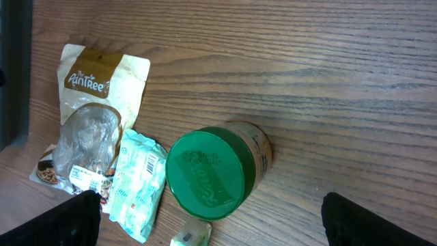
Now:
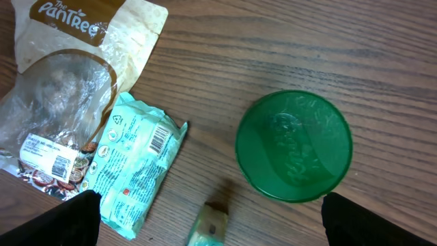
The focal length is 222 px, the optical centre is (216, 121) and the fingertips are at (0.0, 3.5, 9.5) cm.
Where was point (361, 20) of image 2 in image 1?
[300, 41]
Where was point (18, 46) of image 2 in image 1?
[60, 107]
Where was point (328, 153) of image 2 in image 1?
[228, 180]
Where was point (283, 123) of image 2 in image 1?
[194, 158]
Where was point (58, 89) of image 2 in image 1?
[87, 132]
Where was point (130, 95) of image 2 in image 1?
[132, 130]
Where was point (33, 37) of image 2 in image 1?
[67, 100]
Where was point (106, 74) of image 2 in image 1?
[114, 117]
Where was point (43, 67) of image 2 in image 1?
[75, 119]
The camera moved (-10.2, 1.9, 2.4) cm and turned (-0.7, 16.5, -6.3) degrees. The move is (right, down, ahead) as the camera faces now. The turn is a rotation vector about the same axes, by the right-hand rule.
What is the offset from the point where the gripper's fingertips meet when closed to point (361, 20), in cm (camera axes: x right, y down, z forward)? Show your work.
Same point in image 1: (300, 41)
Lens distortion: small
Without the rotation = (300, 41) rotated by (0.7, -16.5, 6.3) degrees = (240, 49)
Disparity in x = 240 - 361 = -121 px
Pixels from centre = 240 - 216 = 24 px
Depth = (focal length * move right - pixels from centre * move ahead) / disparity = (222 * (-10.2) - 24 * 2.4) / (-121) = (-2264.4 - 57.6) / (-121) = -2322 / (-121) = 19.2 cm
Right of the camera: about 12.7 cm
Down from the camera: about -8.9 cm
Offset = (right, down, depth) - fingertips = (12.7, -8.9, 19.2) - (0.0, 3.5, 9.5) = (12.7, -12.4, 9.7) cm
Would the fingertips close on that exact spot? no
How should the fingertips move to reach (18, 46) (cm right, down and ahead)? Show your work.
Same point in image 1: (60, 107)
Lens distortion: small
Without the rotation = (60, 107) rotated by (0.7, -16.5, 6.3) degrees = (-60, 73)
Disparity in x = -60 - 18 = -78 px
Pixels from centre = -60 - 216 = -276 px
Depth = (focal length * move right - pixels from centre * move ahead) / disparity = (222 * (-10.2) - (-276) * 2.4) / (-78) = (-2264.4 - (-662.4)) / (-78) = -1602 / (-78) = 20.5 cm
Right of the camera: about -18.5 cm
Down from the camera: about -7.1 cm
Offset = (right, down, depth) - fingertips = (-18.5, -7.1, 20.5) - (0.0, 3.5, 9.5) = (-18.5, -10.6, 11.0) cm
Would the fingertips close on that exact spot? no
